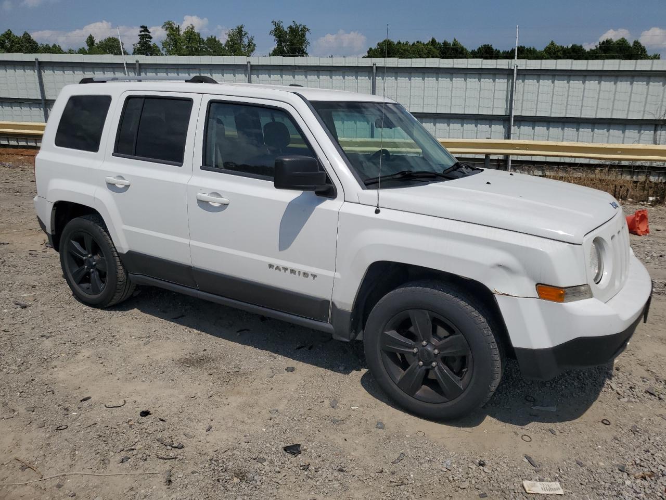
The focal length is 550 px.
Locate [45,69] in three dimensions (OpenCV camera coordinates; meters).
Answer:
(-7.71, -4.84, 14.83)

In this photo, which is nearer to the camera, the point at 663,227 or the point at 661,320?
the point at 661,320

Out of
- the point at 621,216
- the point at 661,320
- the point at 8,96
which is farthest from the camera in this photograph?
the point at 8,96

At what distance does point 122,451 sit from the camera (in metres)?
3.19

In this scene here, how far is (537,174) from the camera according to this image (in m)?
10.8

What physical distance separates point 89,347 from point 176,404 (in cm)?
125

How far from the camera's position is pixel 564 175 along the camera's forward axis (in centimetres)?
1023

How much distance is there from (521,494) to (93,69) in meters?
15.2

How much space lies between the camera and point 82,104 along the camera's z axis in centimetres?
492

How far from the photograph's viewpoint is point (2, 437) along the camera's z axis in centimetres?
328

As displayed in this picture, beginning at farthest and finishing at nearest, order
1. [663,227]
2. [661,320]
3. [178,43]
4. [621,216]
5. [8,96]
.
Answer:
[178,43], [8,96], [663,227], [661,320], [621,216]

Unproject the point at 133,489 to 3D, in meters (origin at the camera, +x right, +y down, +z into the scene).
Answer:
(-1.04, 1.25, 2.89)

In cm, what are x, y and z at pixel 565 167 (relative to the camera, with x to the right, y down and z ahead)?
(449, -159, 1070)

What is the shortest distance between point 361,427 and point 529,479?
39.6 inches

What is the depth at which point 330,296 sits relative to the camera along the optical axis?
3.71 meters

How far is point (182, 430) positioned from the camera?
340cm

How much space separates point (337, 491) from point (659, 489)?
1683mm

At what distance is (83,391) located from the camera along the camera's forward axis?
12.5ft

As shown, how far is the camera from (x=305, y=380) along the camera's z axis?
4.03 metres

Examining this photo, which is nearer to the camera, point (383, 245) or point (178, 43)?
point (383, 245)

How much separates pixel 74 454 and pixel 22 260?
14.1 ft

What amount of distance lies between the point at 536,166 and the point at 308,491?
31.5 feet

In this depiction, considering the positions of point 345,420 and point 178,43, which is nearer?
point 345,420
